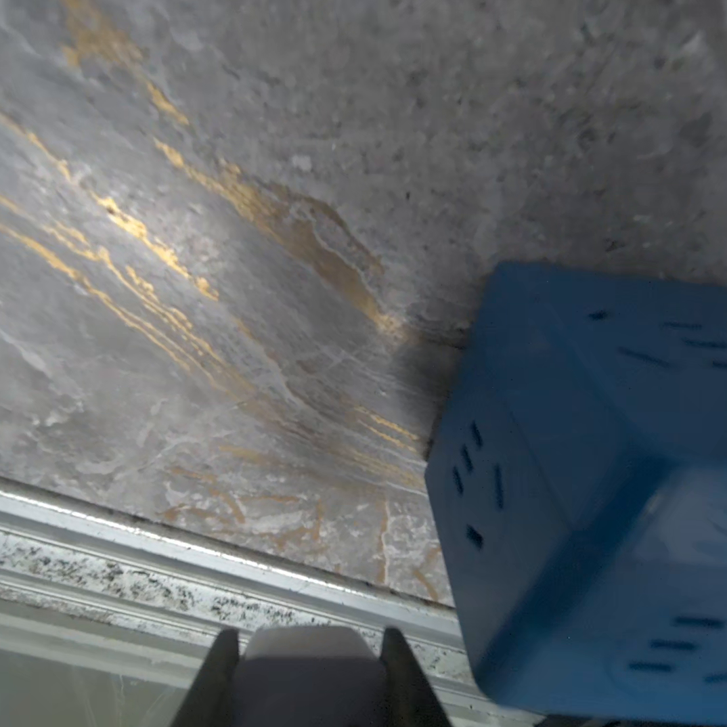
Estimate the distance from the fingertips to the grey plug at (306,703). In cm, please. Tell me briefly.

About 1.8 cm.

what's the side-to-side gap from the fingers to the blue cube socket at (702,492)
In cm, please. Tell me briefly.

4.6 cm to the right, more or less.

